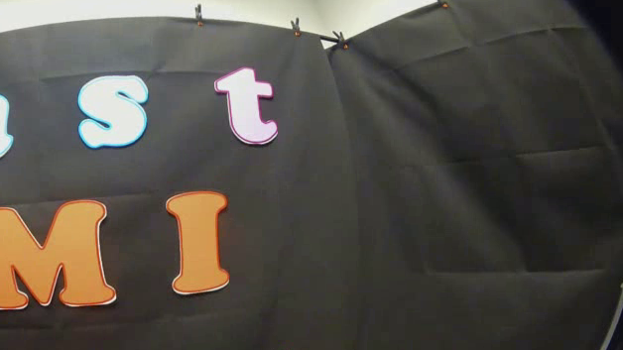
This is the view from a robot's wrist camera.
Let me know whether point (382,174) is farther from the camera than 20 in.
yes
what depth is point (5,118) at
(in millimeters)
579 mm
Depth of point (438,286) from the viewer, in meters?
0.881 m
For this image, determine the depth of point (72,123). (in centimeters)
67.9 cm
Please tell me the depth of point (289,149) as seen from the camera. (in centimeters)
99.4 cm
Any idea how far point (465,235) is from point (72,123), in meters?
1.138 m
